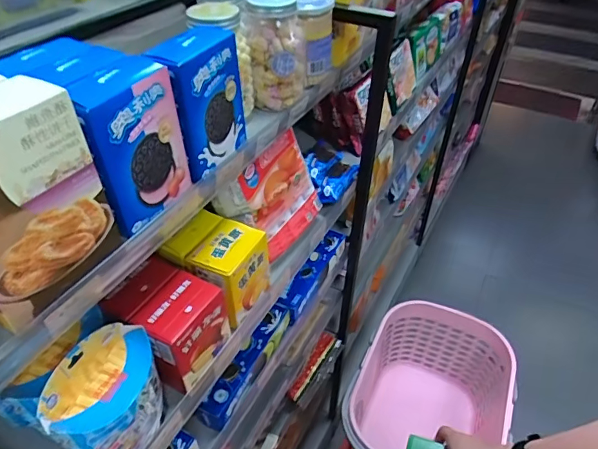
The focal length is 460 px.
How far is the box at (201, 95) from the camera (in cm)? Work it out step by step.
Edges: (184, 32), (231, 154)
Actual size ≈ 14.1 cm
Size in pixels = √((231 - 184)² + (154 - 32)²) = 131 px
Distance = focal length × actual size / size in pixels = 460 × 14.1 / 131 = 49.5 cm
